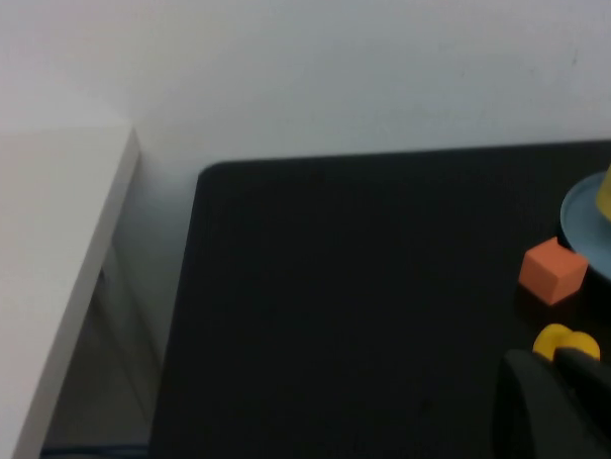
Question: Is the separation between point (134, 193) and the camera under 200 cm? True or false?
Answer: True.

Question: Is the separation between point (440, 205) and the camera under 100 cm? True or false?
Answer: True.

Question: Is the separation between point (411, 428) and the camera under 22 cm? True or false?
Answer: False.

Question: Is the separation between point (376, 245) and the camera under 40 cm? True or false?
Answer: False.

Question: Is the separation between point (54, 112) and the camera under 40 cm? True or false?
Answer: False.

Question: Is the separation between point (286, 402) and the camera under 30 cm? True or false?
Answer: False.

